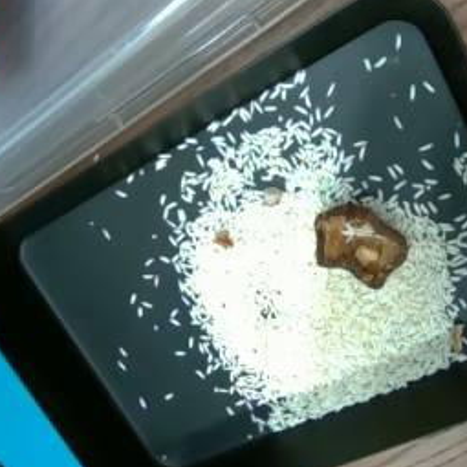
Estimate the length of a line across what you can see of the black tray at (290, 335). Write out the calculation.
Actual size ≈ 19.7 cm
Edges: (185, 110), (348, 460)
Size in the image = sqrt((348 - 185)^2 + (460 - 110)^2) = 386 px
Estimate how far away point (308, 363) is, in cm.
32.6
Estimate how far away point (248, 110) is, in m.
0.28
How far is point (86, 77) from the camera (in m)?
0.30
